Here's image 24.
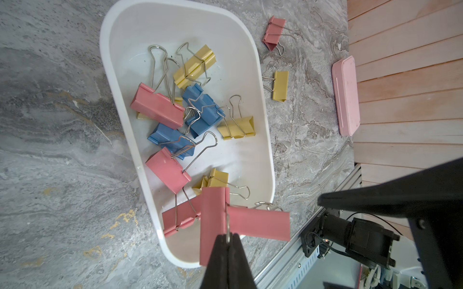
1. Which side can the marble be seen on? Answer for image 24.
left
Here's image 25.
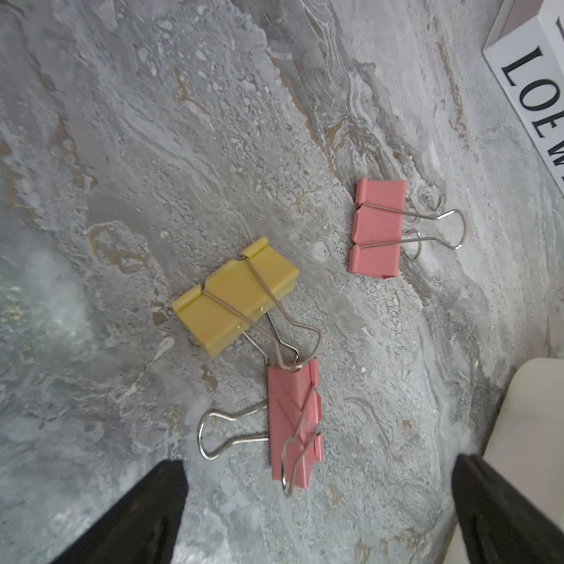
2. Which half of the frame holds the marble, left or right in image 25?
left
